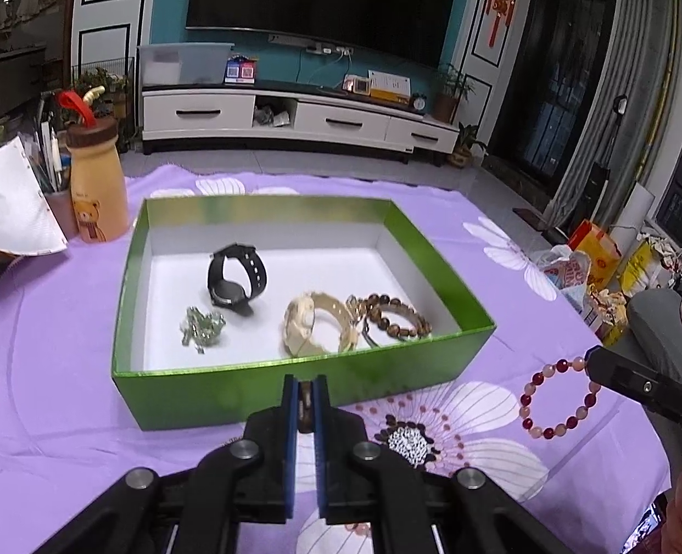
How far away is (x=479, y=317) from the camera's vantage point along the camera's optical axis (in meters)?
0.270

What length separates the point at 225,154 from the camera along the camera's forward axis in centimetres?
170.2

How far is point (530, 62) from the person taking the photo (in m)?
2.161

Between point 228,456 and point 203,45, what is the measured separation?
1.829m

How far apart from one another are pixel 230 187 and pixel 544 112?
10.053 ft

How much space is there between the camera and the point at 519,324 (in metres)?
0.393

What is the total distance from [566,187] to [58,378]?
268.5cm

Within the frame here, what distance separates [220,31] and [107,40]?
672 millimetres

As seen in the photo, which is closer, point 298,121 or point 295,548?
point 295,548

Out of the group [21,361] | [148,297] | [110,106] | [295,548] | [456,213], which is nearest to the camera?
[295,548]

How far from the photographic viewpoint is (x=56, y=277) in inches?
10.33

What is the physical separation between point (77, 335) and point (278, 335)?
18.4 centimetres

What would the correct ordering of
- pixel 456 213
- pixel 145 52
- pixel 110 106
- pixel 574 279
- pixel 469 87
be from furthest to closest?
pixel 469 87
pixel 110 106
pixel 145 52
pixel 574 279
pixel 456 213

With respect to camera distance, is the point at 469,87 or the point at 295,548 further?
the point at 469,87

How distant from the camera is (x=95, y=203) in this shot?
0.964ft

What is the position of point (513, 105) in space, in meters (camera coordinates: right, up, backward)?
(1.561, 1.522, -2.434)

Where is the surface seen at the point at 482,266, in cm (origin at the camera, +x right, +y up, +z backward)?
(21.4, 1.9, -47.9)

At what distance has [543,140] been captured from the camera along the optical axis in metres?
2.439

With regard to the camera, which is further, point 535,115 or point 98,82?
point 535,115

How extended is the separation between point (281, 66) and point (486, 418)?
214.7cm

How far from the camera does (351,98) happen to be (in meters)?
1.799

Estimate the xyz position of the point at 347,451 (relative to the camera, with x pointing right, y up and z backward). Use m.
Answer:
(0.003, -0.044, -0.078)

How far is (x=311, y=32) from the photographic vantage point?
1.635m
